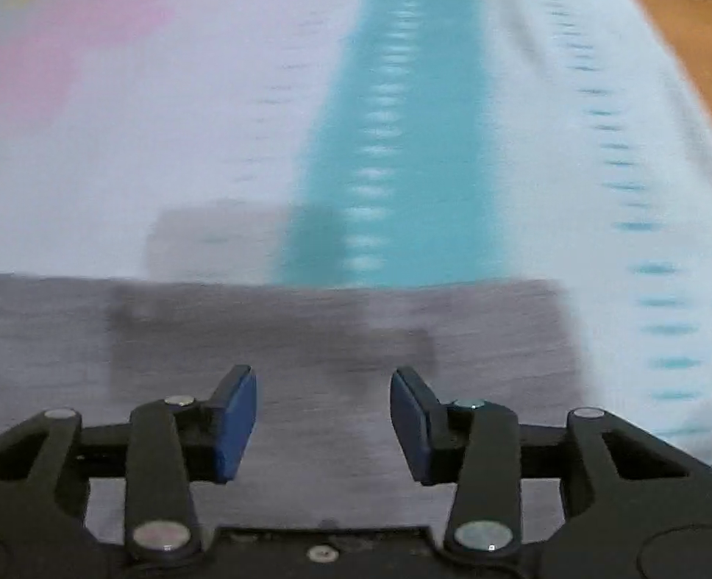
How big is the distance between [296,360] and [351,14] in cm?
33.6

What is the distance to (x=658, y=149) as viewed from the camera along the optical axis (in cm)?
33.0

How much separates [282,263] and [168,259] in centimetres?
6.8

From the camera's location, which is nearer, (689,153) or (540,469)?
(540,469)

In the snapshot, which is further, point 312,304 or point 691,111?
point 691,111

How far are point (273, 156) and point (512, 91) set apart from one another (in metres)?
0.180

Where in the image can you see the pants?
(237, 352)

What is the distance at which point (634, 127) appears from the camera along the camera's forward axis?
0.344 m

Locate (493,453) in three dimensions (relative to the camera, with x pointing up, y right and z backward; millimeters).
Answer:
(-25, 21, -79)

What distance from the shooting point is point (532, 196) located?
31.4 centimetres

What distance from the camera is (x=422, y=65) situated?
39.3cm

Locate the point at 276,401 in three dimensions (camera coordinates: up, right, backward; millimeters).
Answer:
(-52, -36, -248)

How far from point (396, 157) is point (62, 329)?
0.228 metres

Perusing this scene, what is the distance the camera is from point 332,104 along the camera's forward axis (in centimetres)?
37.2

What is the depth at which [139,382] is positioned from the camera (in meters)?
0.258

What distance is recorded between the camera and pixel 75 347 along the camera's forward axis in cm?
27.0

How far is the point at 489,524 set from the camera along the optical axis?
61 mm

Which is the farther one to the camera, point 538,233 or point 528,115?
point 528,115
